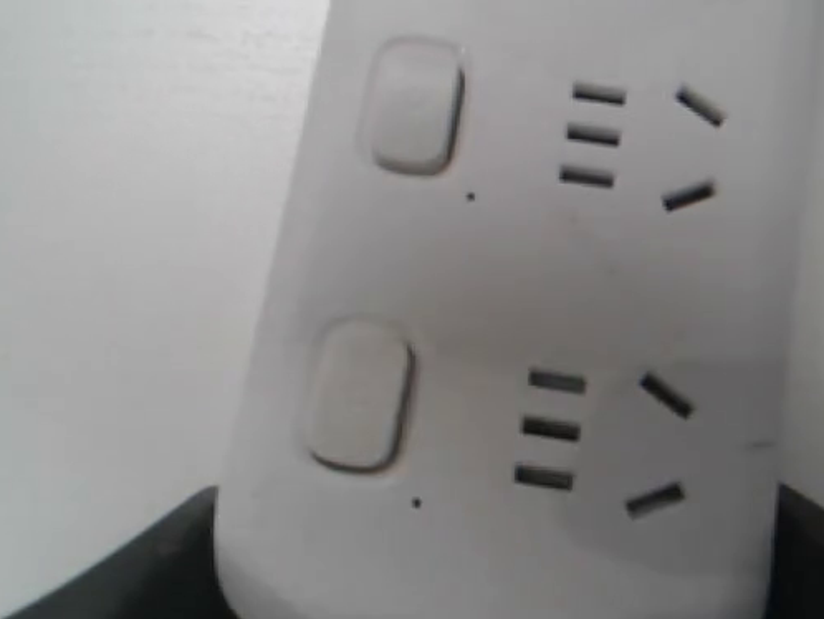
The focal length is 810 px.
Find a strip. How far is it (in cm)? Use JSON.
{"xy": [505, 548], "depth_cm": 9.1}
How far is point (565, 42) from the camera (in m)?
0.109
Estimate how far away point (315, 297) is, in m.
0.099
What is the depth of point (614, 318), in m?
0.100
